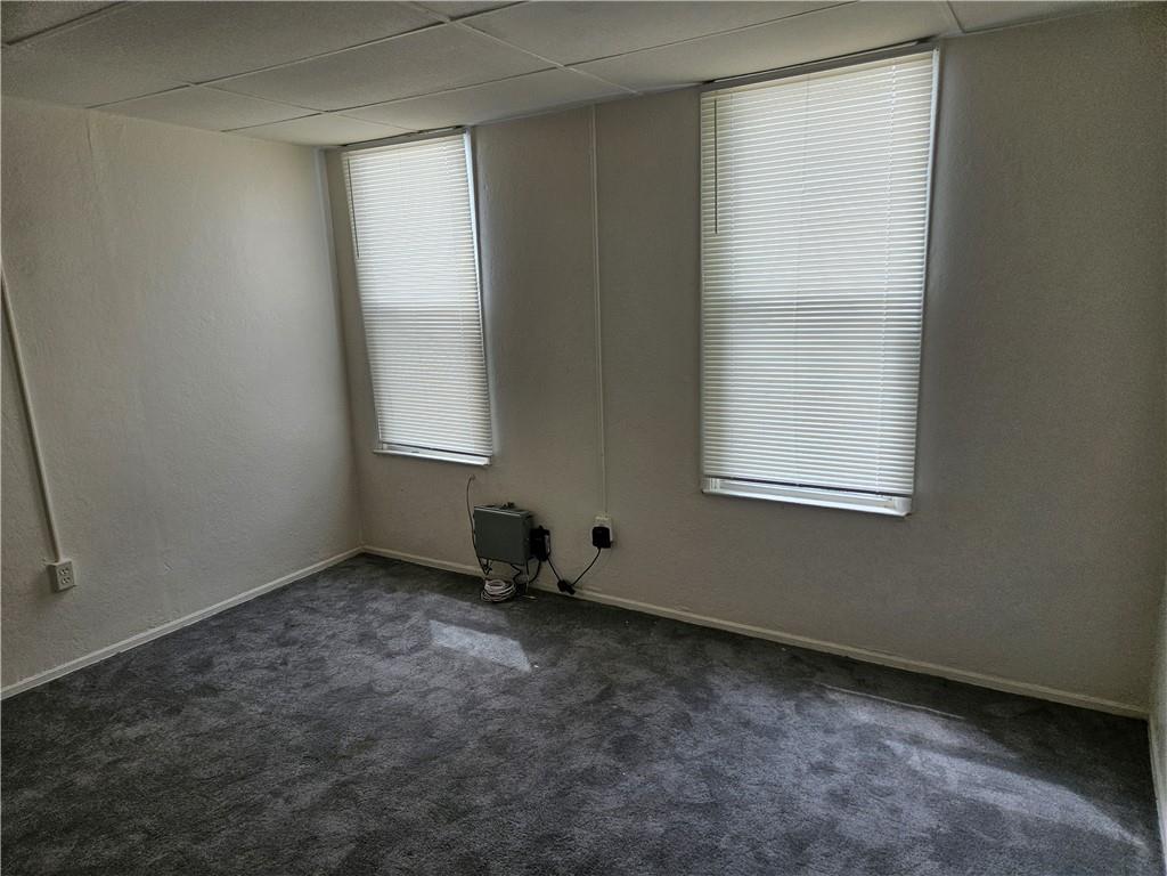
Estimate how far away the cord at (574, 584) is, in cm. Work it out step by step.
Edges: (595, 542), (560, 592)
Actual size ≈ 30.4 cm
Size in the image = √((595 - 560)² + (592 - 542)²) = 61 px
Focal length ≈ 780 px
Depth = focal length · actual size / size in the image = 780 · 30.4 / 61 = 388.7 cm
